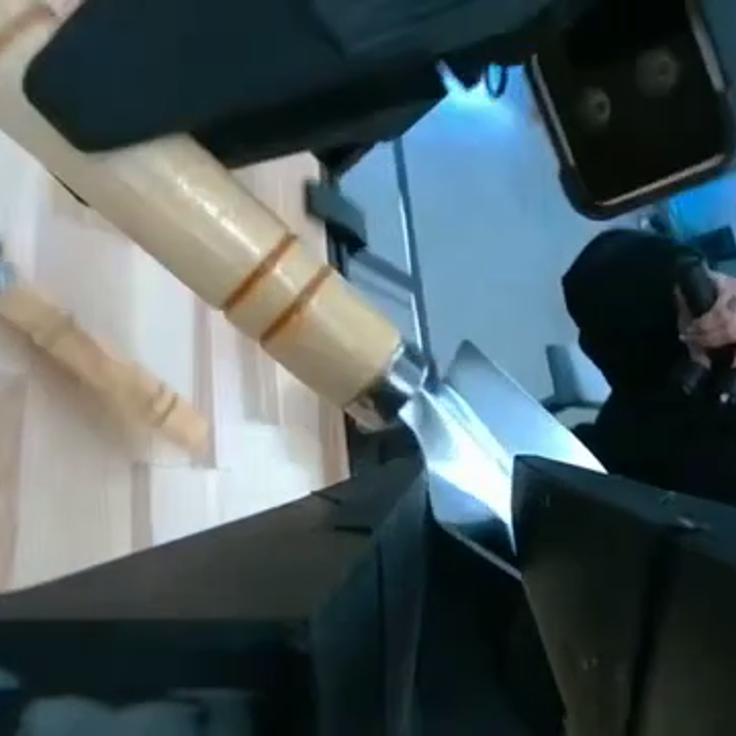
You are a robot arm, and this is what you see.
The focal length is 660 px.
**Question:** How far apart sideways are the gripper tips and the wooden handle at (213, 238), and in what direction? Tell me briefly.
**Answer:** Should be 1.5 in to the left.

